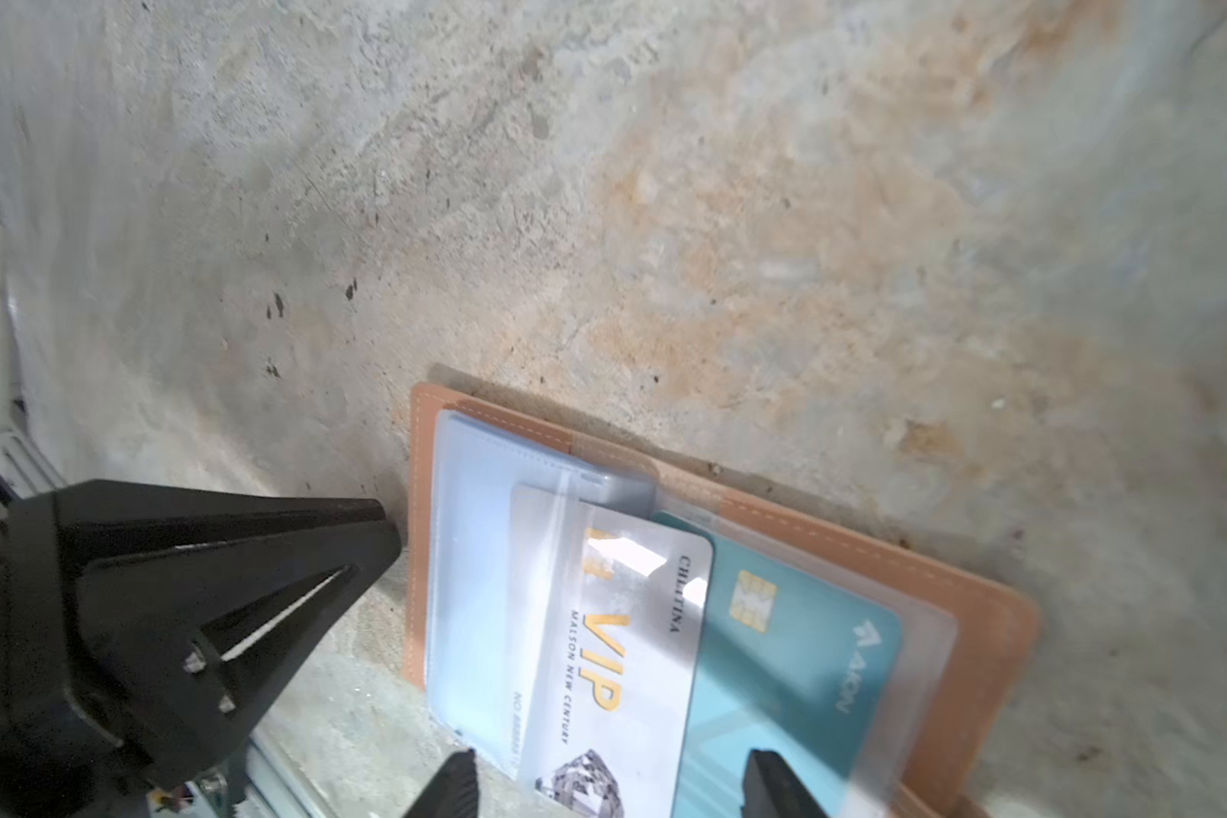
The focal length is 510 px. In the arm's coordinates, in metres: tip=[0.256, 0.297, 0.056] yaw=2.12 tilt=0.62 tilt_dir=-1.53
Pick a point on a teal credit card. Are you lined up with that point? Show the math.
Teal credit card: at (789, 654)
Spot straight below the gripper: (690, 684)
Error right in the image ≈ 0.022 m
Error up in the image ≈ 0.013 m
Image right, in the arm's axes = (cos(yaw), sin(yaw)) = (cos(2.12), sin(2.12)) = (-0.522, 0.853)
Image up, in the arm's axes = (-sin(yaw), cos(yaw)) = (-0.853, -0.522)
Move = error right × image right + error up × image up = 0.022 × (-0.522, 0.853) + 0.013 × (-0.853, -0.522) = (-0.023, 0.012) m
New position = tip + move = (0.256, 0.297) + (-0.023, 0.012) = (0.233, 0.309) m
Distance to move = √((-0.023)² + 0.012²) = 0.026 m
Lined up (within 0.02 m)? 0.026 ≥ 0.02, so no
